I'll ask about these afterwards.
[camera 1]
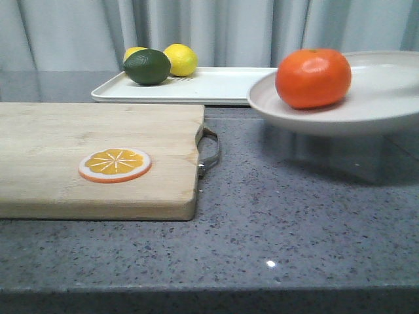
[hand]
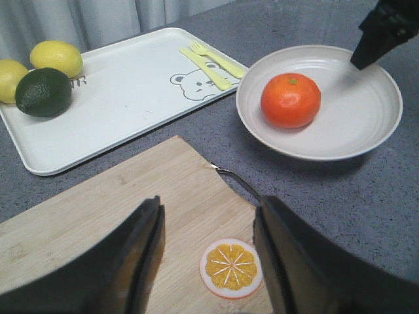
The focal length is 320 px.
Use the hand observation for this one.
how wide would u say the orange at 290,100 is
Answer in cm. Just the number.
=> 7.4
